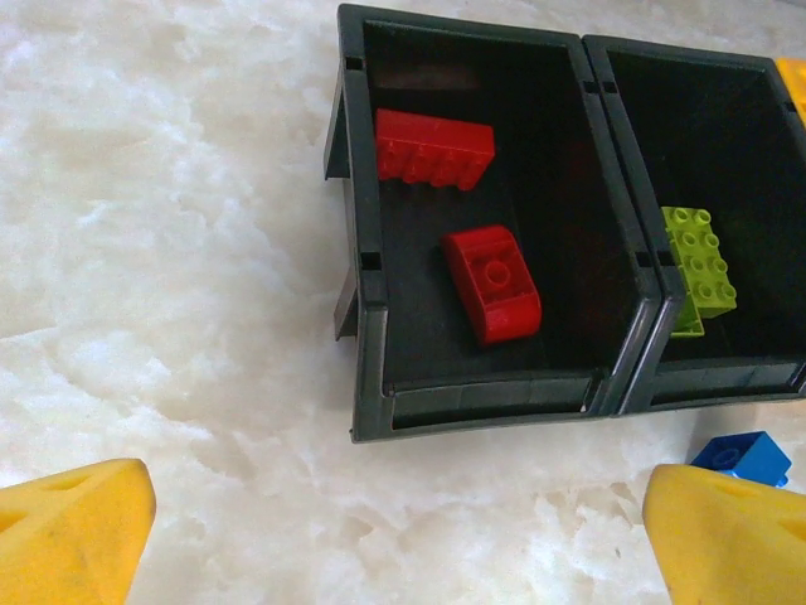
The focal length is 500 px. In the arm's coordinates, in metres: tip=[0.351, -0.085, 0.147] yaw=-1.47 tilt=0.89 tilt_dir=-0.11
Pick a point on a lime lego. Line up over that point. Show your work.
Lime lego: at (695, 265)
Going straight down, the gripper lands at: (316, 505)
Offset right in the image: about 0.201 m
Offset up in the image: about 0.128 m
Image right, in the arm's axes = (cos(yaw), sin(yaw)) = (cos(-1.47), sin(-1.47)) = (0.101, -0.995)
Image up, in the arm's axes = (-sin(yaw), cos(yaw)) = (0.995, 0.101)
Move = offset right * image right + offset up * image up = 0.201 * (0.101, -0.995) + 0.128 * (0.995, 0.101) = (0.148, -0.187) m
Goal = tip + move = (0.351, -0.085) + (0.148, -0.187) = (0.499, -0.272) m
Length of the move = sqrt(0.148^2 + (-0.187)^2) = 0.238 m
Lined up before the move (within 0.02 m)? 0.238 >= 0.02, so no
